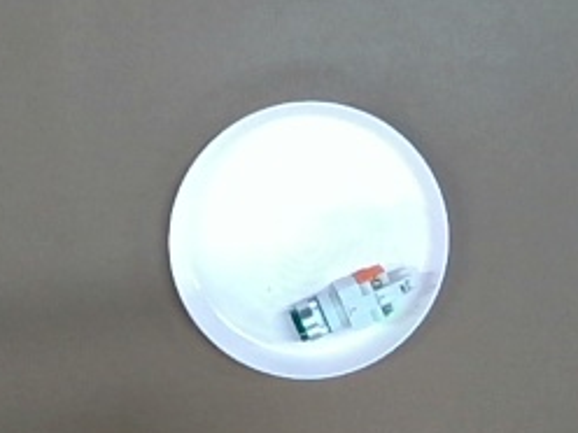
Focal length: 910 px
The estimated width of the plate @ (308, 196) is 18.7 cm.
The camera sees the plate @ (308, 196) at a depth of 60.7 cm.
